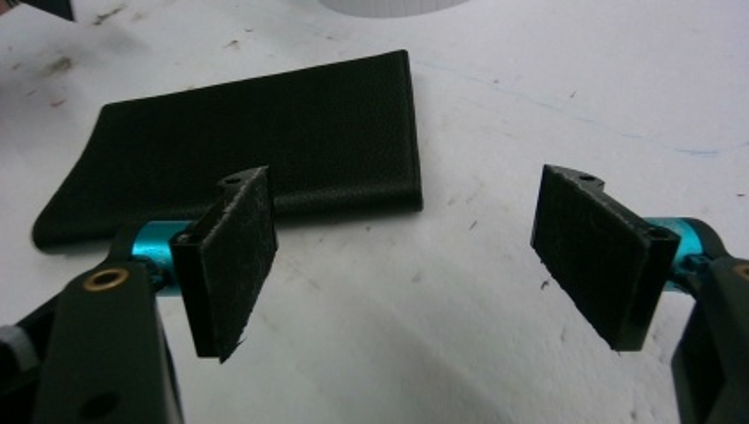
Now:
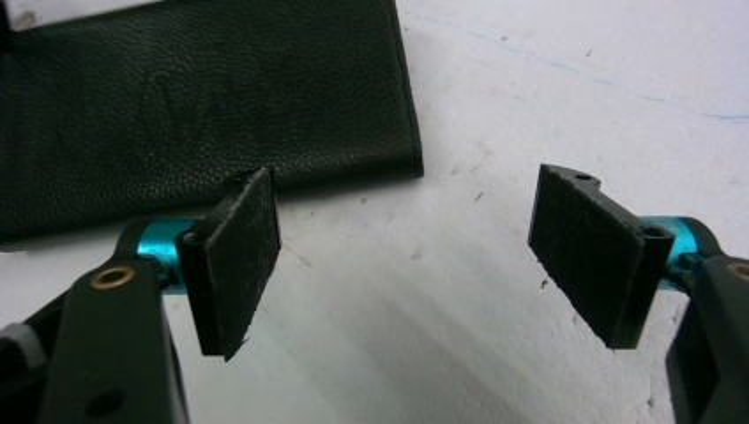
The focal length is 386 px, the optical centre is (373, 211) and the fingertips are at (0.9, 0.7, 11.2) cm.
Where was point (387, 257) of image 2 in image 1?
[390, 280]
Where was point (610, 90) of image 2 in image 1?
[592, 128]
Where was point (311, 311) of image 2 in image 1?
[319, 330]
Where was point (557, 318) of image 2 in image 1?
[546, 336]
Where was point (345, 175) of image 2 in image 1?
[351, 205]
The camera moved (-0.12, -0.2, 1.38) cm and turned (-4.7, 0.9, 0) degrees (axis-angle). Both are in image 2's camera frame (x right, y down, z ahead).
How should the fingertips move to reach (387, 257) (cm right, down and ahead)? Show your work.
Same point in image 1: (390, 280)
Lens distortion: small
With the camera's turn undone = (390, 280) rotated by (4.7, -0.9, 0) degrees = (384, 248)
Shift in y = 248 - 257 = -9 px, too small to triangulate
Estimated depth ≈ 14.0 cm
Right of the camera = (x - centre x) · depth / focal length = (387 - 373) · 14.0 / 386 = 0.5 cm
Down from the camera = (y - centre y) · depth / focal length = (257 - 211) · 14.0 / 386 = 1.7 cm
Offset = (right, down, depth) - fingertips = (0.5, 1.7, 14.0) - (0.9, 0.7, 11.2) = (-0.4, 1.0, 2.8) cm
Between the fingers? no
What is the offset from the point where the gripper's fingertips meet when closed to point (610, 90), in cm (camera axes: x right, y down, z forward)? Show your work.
Same point in image 1: (592, 128)
Lens distortion: small
With the camera's turn undone = (592, 128) rotated by (4.7, -0.9, 0) degrees = (589, 95)
Shift in x = 589 - 610 = -21 px
Pixels from centre = 589 - 373 = 216 px
Depth = (focal length · move right - pixels from centre · move ahead) / shift = (386 · (-0.12) - 216 · 1.38) / (-21) = (-46.32 - 298.08) / (-21) = -344.4 / (-21) = 16.4 cm
Right of the camera = (x - centre x) · depth / focal length = (610 - 373) · 16.4 / 386 = 10.1 cm
Down from the camera = (y - centre y) · depth / focal length = (90 - 211) · 16.4 / 386 = -5.1 cm
Offset = (right, down, depth) - fingertips = (10.1, -5.1, 16.4) - (0.9, 0.7, 11.2) = (9.2, -5.8, 5.2) cm
Between the fingers? no
